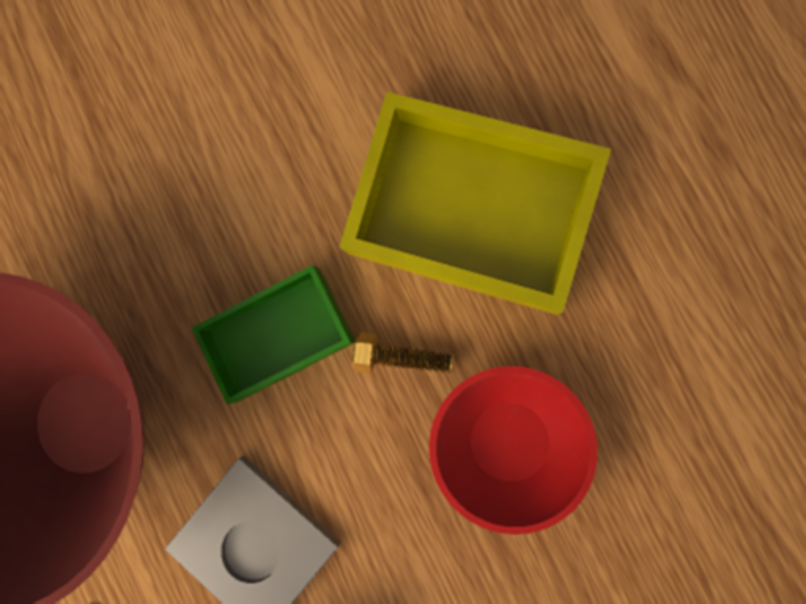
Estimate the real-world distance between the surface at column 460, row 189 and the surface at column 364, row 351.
10.3 centimetres.
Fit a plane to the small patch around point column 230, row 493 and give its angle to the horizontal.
0 degrees.
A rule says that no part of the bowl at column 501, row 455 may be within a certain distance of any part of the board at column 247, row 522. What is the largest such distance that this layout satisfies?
6.9 centimetres.
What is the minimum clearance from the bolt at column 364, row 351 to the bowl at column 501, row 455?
1.1 centimetres.
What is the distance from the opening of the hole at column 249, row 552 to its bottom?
0.6 centimetres.
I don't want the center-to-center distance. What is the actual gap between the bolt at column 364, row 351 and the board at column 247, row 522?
7.9 centimetres.
